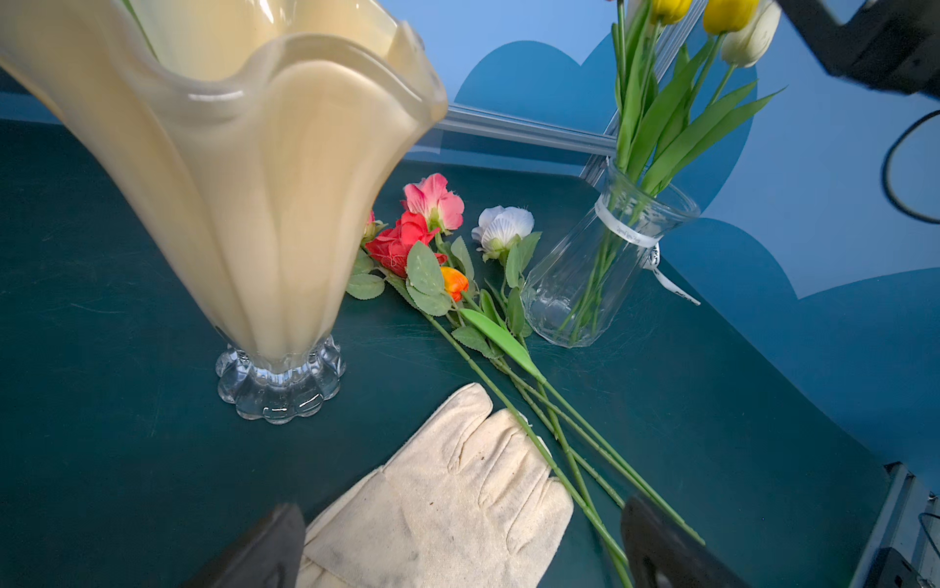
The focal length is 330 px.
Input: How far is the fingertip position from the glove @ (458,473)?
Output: Approximately 0.172m
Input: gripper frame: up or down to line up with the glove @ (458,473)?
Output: Down
